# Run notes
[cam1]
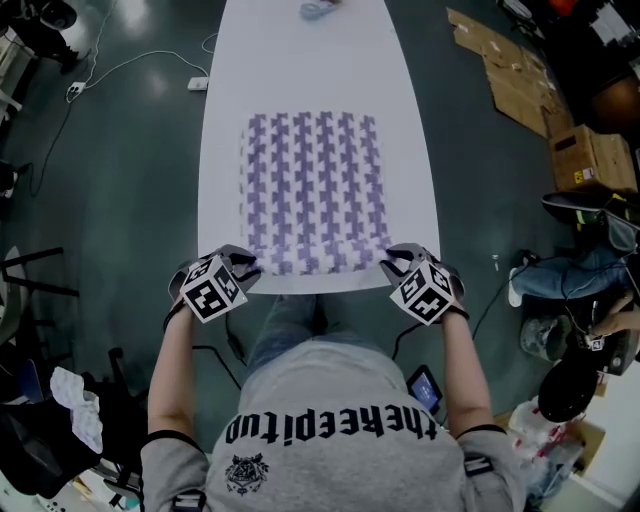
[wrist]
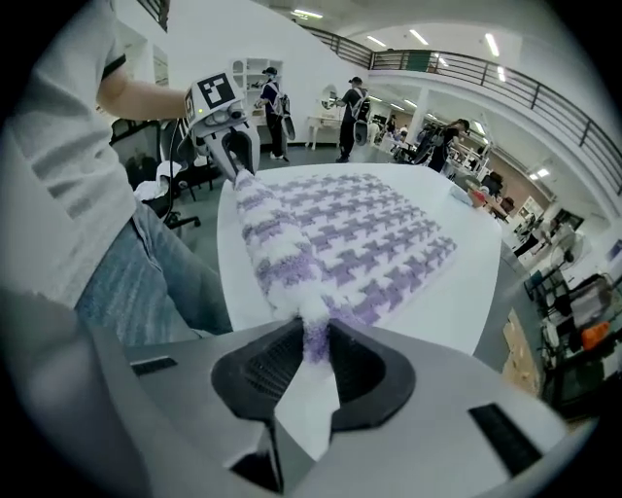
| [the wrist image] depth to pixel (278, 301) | 11.9 cm |
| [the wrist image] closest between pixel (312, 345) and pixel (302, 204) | pixel (312, 345) |
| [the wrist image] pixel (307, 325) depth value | 10.8 cm |
